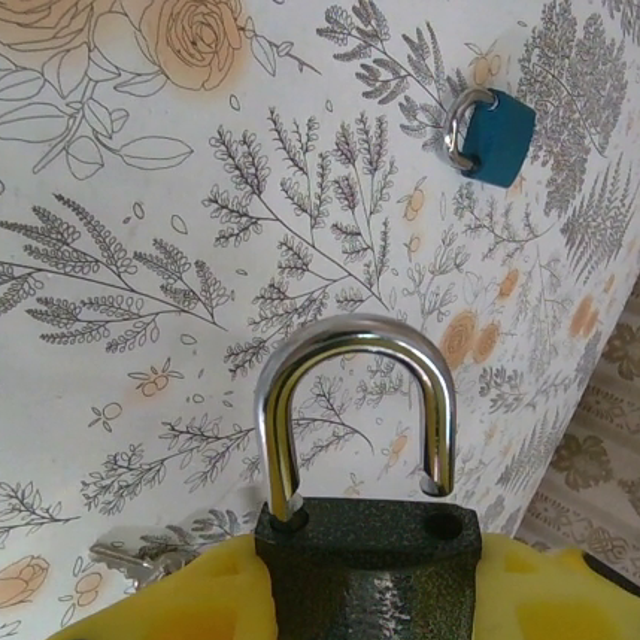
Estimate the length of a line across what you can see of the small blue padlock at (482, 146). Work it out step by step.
Actual size ≈ 3.7 cm
Opposite edges: (472, 178), (501, 92)
Size in pixels = sqrt((501 - 472)^2 + (178 - 92)^2) = 91 px
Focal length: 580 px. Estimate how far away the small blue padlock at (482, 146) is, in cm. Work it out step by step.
Distance = focal length * actual size / size in pixels = 580 * 3.7 / 91 = 23.6 cm
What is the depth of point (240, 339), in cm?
19.9
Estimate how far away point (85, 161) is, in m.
0.136
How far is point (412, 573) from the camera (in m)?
0.080
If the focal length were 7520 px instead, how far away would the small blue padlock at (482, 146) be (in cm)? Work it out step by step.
Distance = focal length * actual size / size in pixels = 7520 * 3.7 / 91 = 305.8 cm
